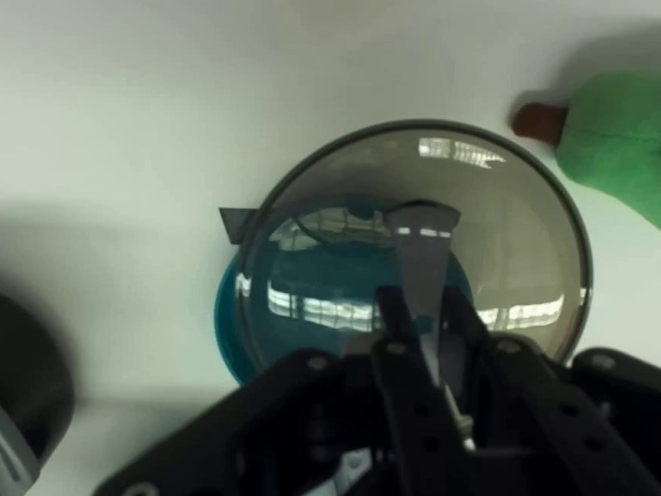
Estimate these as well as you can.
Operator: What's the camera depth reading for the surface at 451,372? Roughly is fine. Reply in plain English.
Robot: The surface at 451,372 appears at a camera distance of 0.15 m.
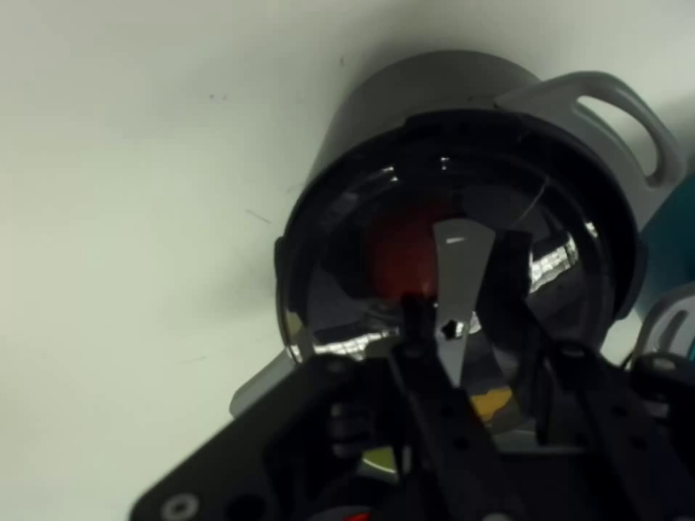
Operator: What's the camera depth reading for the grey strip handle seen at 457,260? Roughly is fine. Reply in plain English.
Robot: The grey strip handle seen at 457,260 appears at a camera distance of 0.16 m.
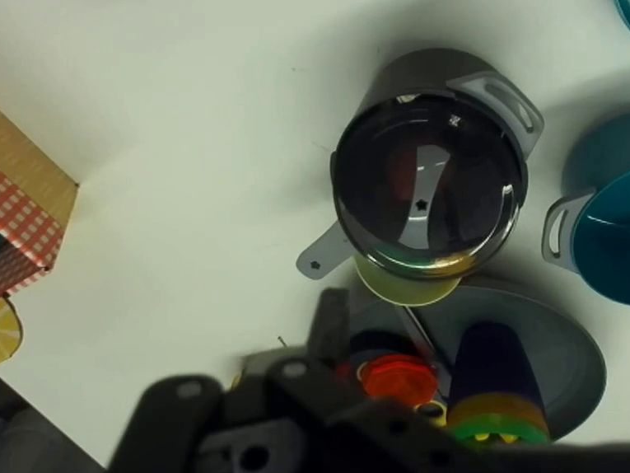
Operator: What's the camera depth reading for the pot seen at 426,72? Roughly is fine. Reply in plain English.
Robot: The pot seen at 426,72 appears at a camera distance of 0.34 m.
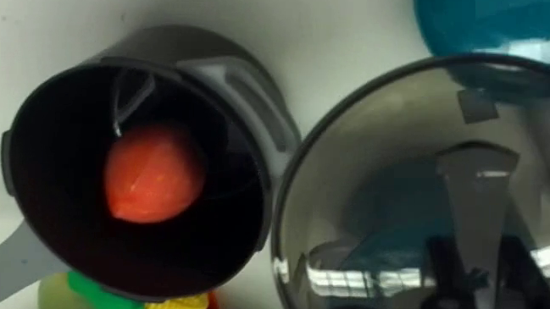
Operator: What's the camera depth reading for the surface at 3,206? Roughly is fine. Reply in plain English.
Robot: The surface at 3,206 appears at a camera distance of 0.39 m.
